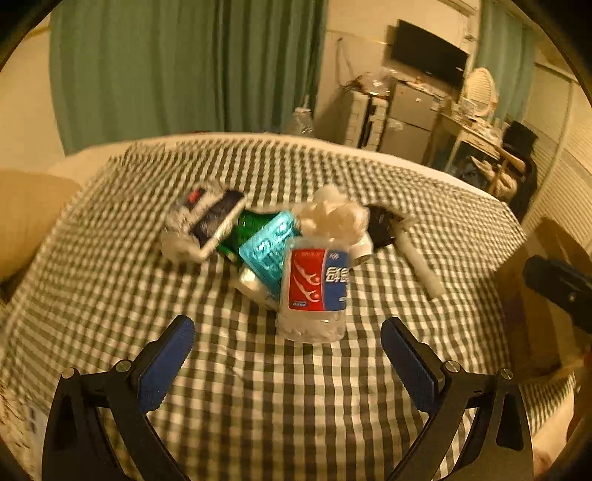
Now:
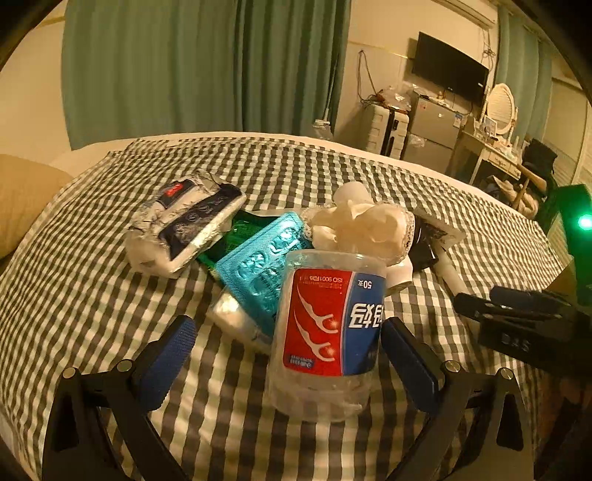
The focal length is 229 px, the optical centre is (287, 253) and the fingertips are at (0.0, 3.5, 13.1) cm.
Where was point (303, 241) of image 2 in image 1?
[294, 230]
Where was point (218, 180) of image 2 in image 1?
[222, 184]
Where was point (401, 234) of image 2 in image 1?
[358, 224]
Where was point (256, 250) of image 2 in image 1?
[264, 238]
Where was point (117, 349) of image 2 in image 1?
[160, 321]
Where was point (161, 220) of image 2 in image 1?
[187, 221]
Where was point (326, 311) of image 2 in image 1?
[312, 272]
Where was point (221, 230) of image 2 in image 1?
[232, 224]
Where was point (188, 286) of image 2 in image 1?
[211, 268]
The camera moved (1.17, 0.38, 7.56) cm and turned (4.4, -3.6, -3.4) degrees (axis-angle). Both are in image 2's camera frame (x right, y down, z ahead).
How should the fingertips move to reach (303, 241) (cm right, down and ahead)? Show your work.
Same point in image 1: (294, 230)
Lens distortion: small
Without the rotation = (294, 230) rotated by (-4.4, 3.6, 3.4) degrees = (309, 248)
Shift in y = 248 - 241 = 7 px, too small to triangulate
Depth ~ 15.4 cm
Right of the camera = (x - centre x) * depth / focal length = (303 - 287) * 15.4 / 229 = 1.1 cm
Down from the camera = (y - centre y) * depth / focal length = (241 - 253) * 15.4 / 229 = -0.8 cm
Offset = (right, down, depth) - fingertips = (1.1, -0.8, 15.4) - (0.0, 3.5, 13.1) = (1.1, -4.3, 2.3) cm
Between the fingers? no
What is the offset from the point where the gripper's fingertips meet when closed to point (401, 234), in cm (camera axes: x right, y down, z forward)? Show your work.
Same point in image 1: (358, 224)
Lens distortion: too large to triangulate
Depth ~ 11.8 cm
Right of the camera ~ 6.5 cm
Down from the camera ~ -1.1 cm
Offset = (right, down, depth) - fingertips = (6.5, -1.1, 11.8) - (0.0, 3.5, 13.1) = (6.5, -4.6, -1.3) cm
Between the fingers? no
